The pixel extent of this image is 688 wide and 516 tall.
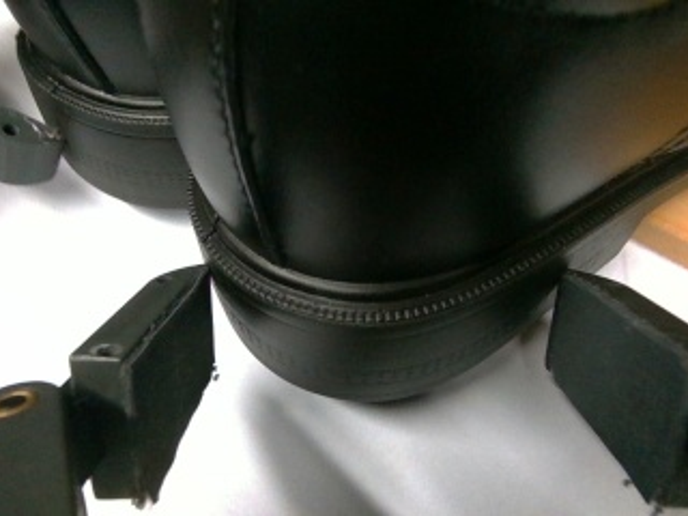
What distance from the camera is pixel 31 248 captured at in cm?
14.8

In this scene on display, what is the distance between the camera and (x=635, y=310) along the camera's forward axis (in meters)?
0.072

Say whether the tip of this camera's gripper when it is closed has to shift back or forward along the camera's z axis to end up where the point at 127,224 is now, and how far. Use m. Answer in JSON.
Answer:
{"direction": "forward", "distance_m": 0.038}

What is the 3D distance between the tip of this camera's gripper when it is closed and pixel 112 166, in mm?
83

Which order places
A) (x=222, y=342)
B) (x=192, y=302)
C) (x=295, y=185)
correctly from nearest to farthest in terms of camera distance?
1. (x=295, y=185)
2. (x=192, y=302)
3. (x=222, y=342)

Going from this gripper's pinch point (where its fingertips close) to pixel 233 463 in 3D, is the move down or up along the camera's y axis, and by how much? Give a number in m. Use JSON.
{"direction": "down", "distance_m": 0.042}

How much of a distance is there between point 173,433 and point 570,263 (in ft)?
0.242

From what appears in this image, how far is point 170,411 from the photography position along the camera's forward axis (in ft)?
0.238

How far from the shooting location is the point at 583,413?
0.083 meters

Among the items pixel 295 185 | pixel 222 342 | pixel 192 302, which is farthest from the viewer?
pixel 222 342

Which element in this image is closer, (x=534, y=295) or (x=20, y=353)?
(x=534, y=295)

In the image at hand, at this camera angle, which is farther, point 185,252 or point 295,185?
point 185,252

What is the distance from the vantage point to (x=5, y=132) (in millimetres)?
119

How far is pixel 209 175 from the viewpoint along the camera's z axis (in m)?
0.063

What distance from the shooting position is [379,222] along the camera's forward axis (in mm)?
68

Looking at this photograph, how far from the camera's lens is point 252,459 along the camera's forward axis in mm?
109

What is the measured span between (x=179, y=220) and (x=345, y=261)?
0.328ft

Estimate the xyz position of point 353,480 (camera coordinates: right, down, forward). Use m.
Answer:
(0.002, 0.050, 0.106)

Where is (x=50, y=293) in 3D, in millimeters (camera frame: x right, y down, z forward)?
(-88, 11, 138)

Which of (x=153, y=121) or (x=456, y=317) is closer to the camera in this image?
(x=456, y=317)

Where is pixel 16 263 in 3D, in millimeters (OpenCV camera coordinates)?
(-104, 2, 145)

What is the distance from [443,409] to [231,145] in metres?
0.085

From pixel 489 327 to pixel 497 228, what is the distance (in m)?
0.022

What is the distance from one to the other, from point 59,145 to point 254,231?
0.092 m

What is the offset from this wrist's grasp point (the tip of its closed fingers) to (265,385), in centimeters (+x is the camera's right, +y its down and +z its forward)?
(-2.7, 2.6, 0.6)

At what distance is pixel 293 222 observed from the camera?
62mm

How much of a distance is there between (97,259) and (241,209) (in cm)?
10.1
